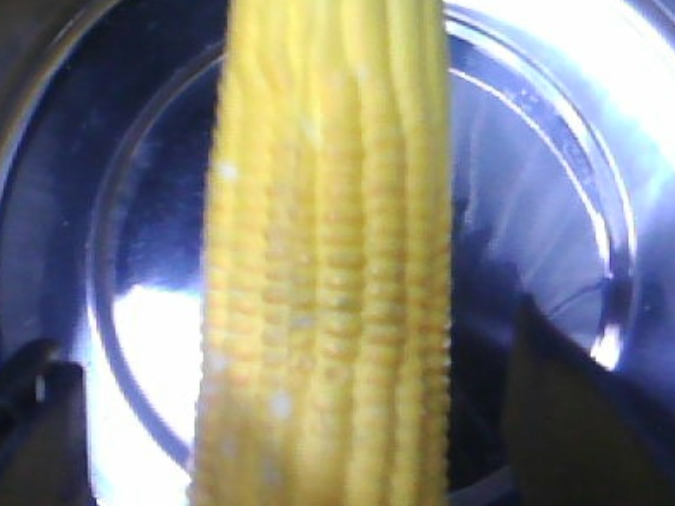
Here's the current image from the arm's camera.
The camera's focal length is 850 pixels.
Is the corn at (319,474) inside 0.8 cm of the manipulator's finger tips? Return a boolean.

False

